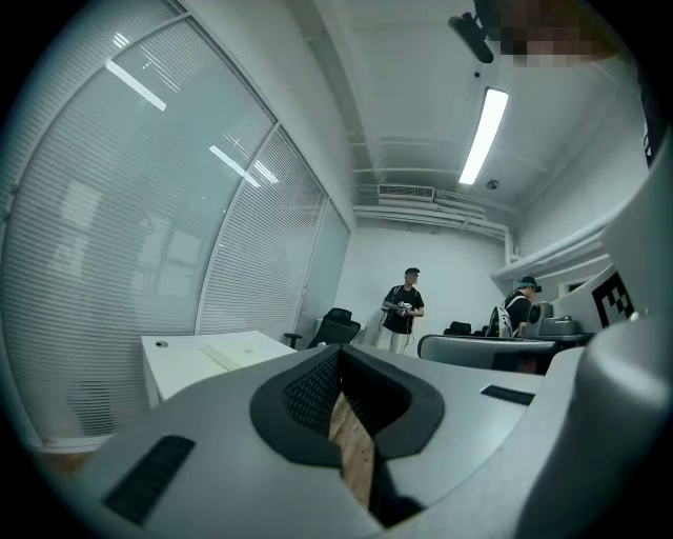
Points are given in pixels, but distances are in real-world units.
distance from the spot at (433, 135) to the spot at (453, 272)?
212.0 centimetres

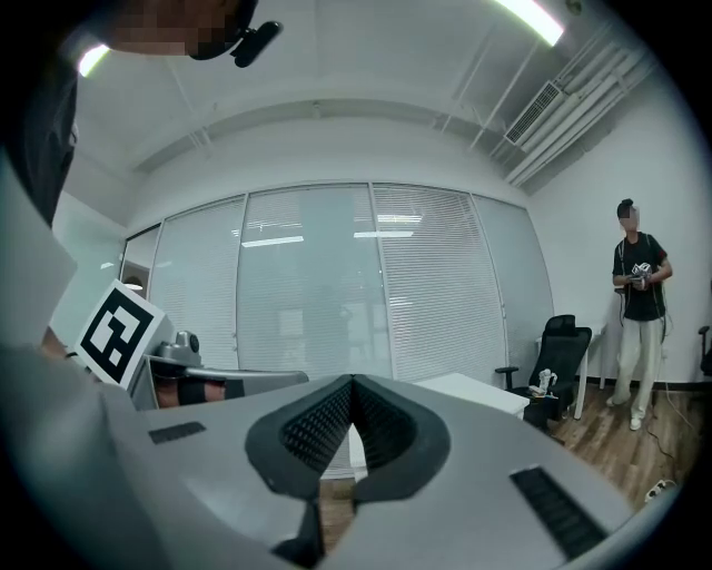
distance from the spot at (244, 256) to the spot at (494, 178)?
278.9 centimetres

